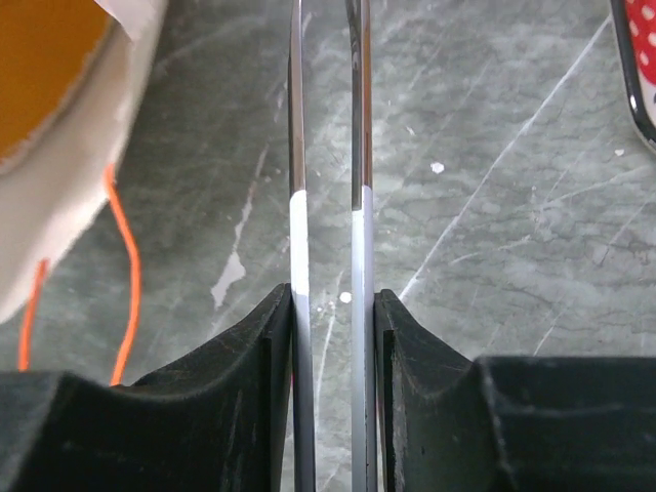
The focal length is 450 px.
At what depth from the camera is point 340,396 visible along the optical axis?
259 mm

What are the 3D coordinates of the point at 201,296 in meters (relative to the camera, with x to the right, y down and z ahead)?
(-0.084, 0.034, 0.302)

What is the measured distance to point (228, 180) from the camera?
0.31m

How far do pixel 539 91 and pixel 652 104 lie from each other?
0.06m

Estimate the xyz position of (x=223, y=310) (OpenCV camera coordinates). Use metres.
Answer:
(-0.067, 0.042, 0.294)

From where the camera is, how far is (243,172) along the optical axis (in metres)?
0.31

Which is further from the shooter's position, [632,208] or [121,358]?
[121,358]

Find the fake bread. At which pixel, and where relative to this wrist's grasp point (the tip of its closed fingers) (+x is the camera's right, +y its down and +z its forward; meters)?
(2, 74), offset (-0.185, -0.114, 0.108)

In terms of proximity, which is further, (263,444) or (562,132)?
(562,132)

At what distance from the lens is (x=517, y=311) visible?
0.769 ft

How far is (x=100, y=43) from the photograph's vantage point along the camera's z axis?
11.24 inches

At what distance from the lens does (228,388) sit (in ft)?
0.23

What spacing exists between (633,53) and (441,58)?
105mm

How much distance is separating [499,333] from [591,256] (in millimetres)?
63

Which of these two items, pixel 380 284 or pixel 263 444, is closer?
pixel 263 444

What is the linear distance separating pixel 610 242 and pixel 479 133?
94 millimetres

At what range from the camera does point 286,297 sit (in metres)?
0.13

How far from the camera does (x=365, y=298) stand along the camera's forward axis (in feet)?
0.48
